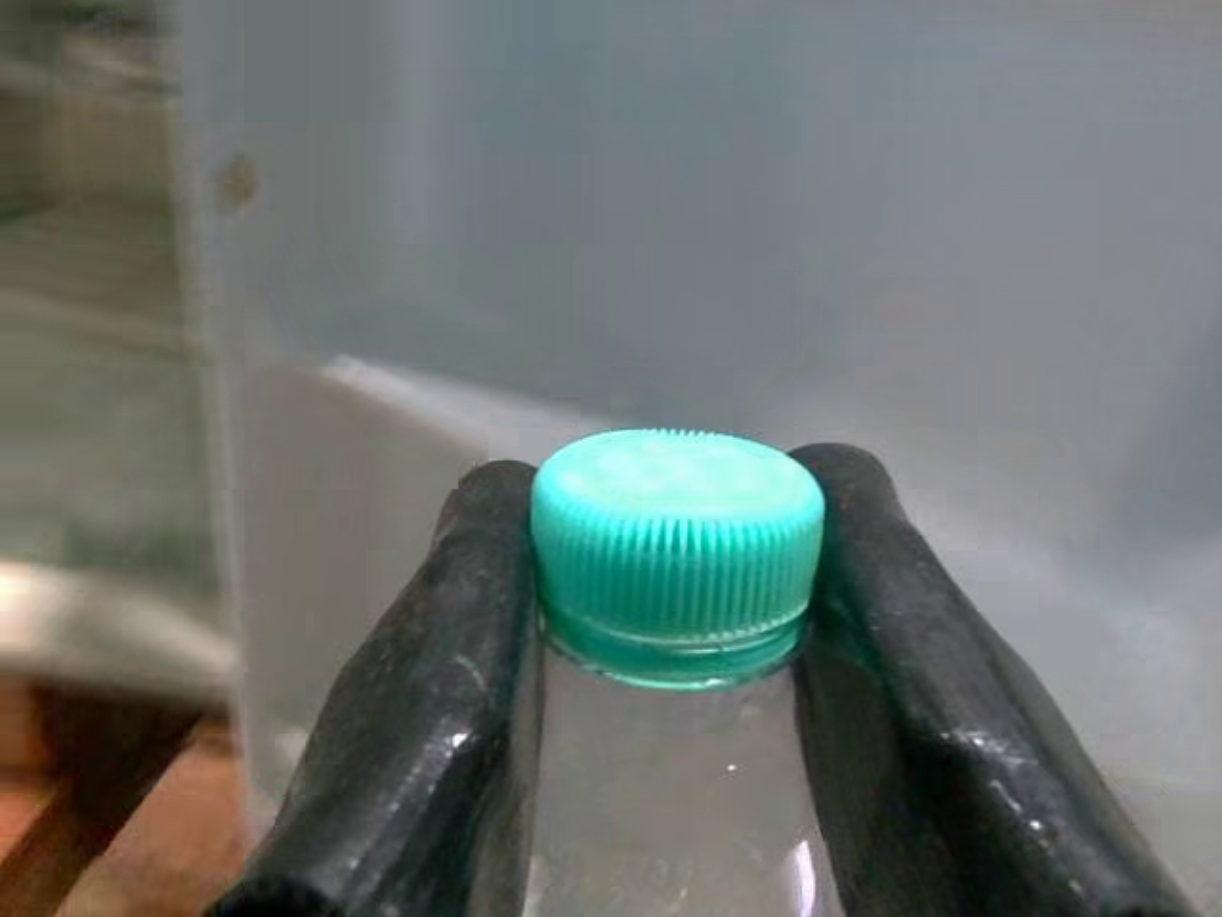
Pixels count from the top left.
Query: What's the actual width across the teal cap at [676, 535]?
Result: about 2.7 centimeters
